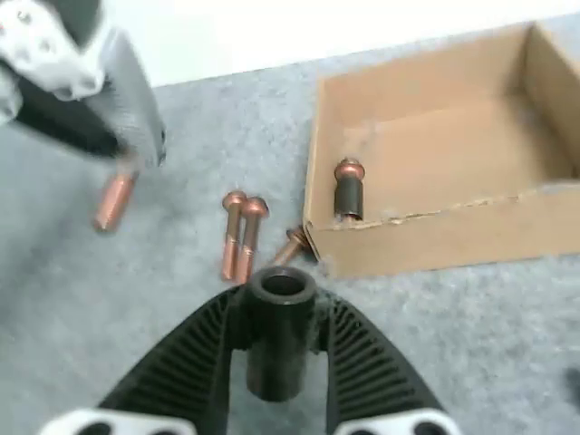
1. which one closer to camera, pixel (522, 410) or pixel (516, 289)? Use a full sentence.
The nearer to the camera, of pixel (522, 410) and pixel (516, 289), is pixel (522, 410).
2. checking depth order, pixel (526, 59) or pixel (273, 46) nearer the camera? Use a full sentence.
For pixel (526, 59) versus pixel (273, 46), closer to the camera is pixel (526, 59).
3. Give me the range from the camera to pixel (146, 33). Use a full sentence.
In this image, the depth of pixel (146, 33) is roughly 19.5 inches.
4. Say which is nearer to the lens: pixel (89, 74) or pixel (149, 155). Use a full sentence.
Of the two, pixel (89, 74) and pixel (149, 155), the one nearest the camera is pixel (89, 74).
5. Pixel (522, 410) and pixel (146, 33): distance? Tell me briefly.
Straight-line distance, pixel (522, 410) to pixel (146, 33): 20.7 inches.
